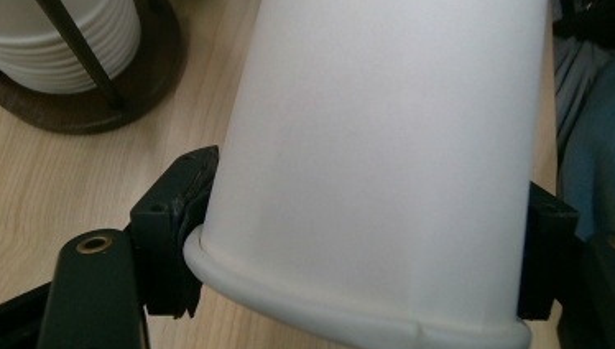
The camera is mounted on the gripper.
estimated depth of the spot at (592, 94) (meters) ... 0.263
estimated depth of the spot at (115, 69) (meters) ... 0.185
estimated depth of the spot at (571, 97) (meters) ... 0.276
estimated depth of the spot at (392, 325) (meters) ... 0.047
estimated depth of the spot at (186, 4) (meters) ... 0.223
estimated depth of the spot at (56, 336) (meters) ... 0.040
